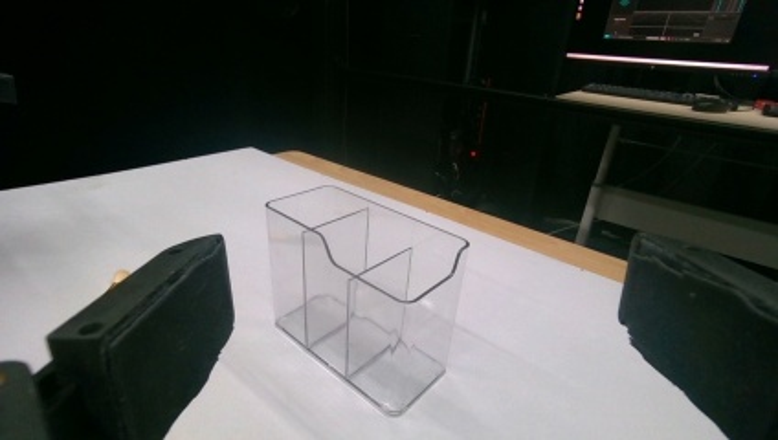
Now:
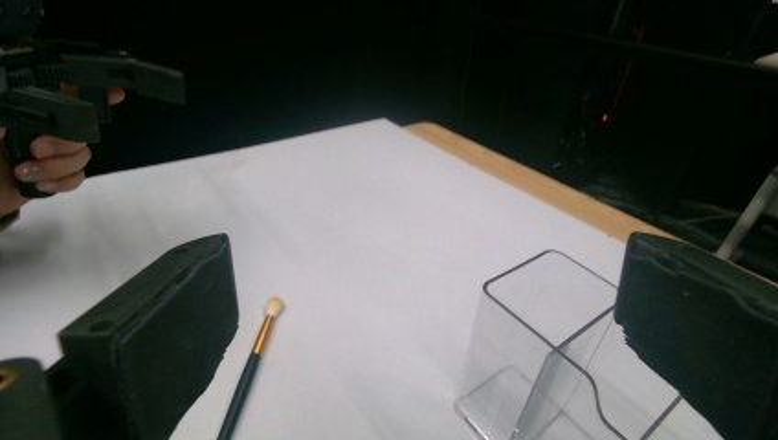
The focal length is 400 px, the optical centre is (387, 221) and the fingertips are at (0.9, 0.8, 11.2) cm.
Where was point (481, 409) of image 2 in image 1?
[297, 323]
